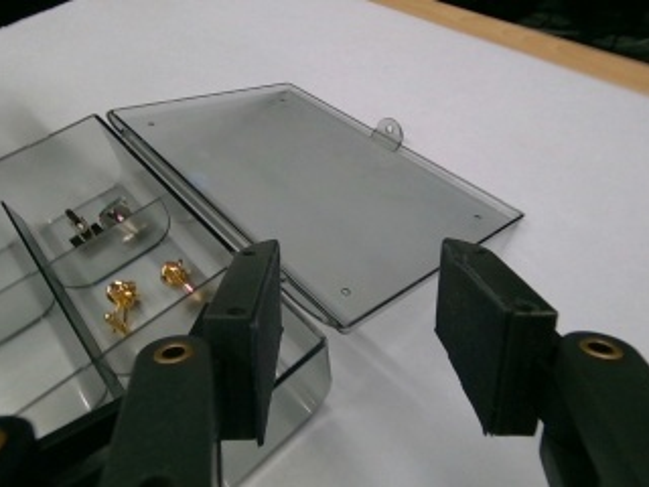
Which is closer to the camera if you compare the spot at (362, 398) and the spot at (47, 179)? The spot at (362, 398)
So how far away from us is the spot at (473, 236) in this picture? 21.3 centimetres
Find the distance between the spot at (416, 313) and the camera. 18.9 centimetres
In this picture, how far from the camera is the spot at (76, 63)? 36.3 centimetres
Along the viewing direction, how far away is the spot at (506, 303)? 7.2 centimetres
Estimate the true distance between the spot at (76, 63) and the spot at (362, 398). 36.1 centimetres
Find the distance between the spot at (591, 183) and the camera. 22.8 centimetres
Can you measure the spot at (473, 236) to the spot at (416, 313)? 5.2 centimetres
